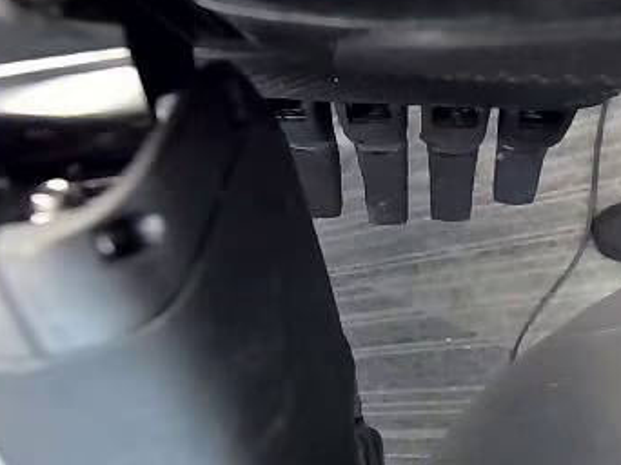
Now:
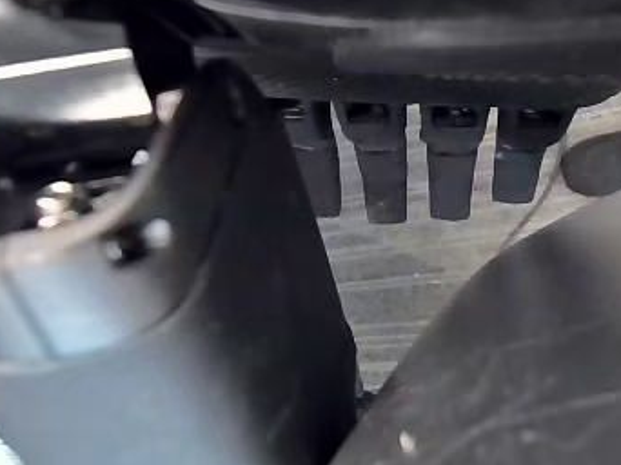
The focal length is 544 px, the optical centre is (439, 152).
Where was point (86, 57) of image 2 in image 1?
moved
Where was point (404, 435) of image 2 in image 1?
out of view
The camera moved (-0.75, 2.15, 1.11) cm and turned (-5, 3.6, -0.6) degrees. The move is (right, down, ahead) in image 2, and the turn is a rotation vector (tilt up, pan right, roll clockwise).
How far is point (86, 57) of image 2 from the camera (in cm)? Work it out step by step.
In image 1: it moved, so can't triangulate
Estimated depth ≈ 5.3 cm
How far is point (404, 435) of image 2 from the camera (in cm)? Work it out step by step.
In image 1: out of view, so can't triangulate
Estimated depth ≈ 6.1 cm
